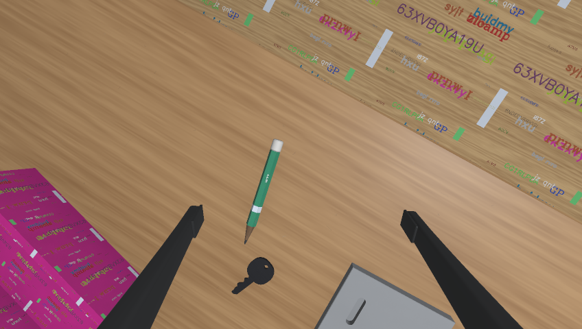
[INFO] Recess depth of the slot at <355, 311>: 0.006 metres
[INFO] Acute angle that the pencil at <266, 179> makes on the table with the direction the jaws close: 73°
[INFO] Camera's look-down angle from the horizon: 80°
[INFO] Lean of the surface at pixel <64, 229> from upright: 0°
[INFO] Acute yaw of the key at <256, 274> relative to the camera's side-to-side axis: 40°
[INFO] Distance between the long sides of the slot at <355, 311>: 0.008 metres
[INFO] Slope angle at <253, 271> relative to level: 0°
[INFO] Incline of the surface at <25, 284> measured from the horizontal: 0°
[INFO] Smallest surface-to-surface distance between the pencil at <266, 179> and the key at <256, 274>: 0.018 metres
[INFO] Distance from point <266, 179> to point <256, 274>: 0.097 metres
